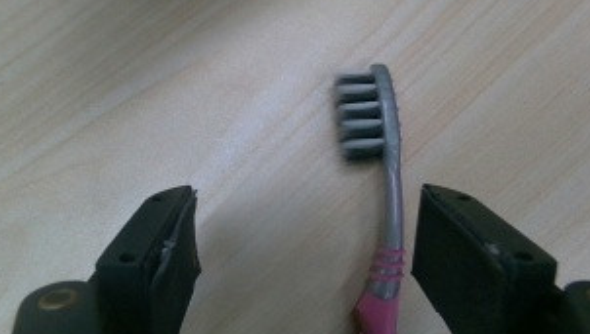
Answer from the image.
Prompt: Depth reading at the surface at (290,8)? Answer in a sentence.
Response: Seen from the camera, the surface at (290,8) lies at a depth of 14.4 centimeters.

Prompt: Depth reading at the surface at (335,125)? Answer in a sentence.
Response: Seen from the camera, the surface at (335,125) lies at a depth of 13.8 centimeters.

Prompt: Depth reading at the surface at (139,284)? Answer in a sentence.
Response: Seen from the camera, the surface at (139,284) lies at a depth of 6.5 centimeters.

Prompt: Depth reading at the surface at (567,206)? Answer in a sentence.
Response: Seen from the camera, the surface at (567,206) lies at a depth of 14.4 centimeters.

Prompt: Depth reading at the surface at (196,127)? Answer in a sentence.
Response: Seen from the camera, the surface at (196,127) lies at a depth of 13.3 centimeters.

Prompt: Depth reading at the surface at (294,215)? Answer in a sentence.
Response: Seen from the camera, the surface at (294,215) lies at a depth of 13.2 centimeters.

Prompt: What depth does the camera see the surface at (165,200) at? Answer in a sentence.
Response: The scene depth at the surface at (165,200) is 8.8 centimeters.

